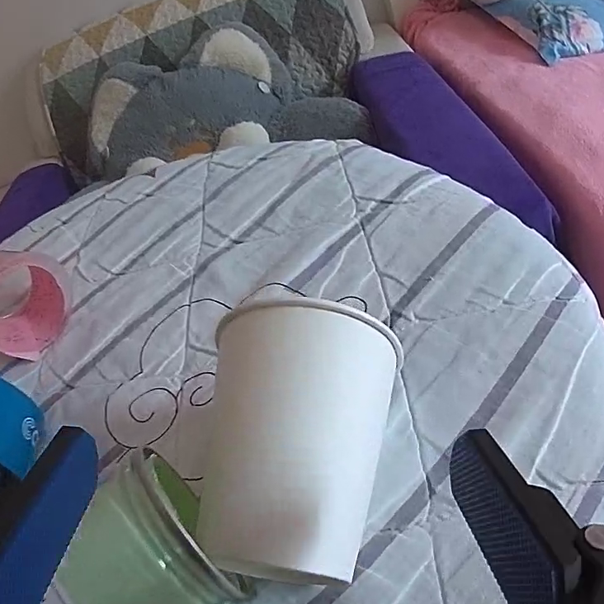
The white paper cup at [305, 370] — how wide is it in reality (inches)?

2.1

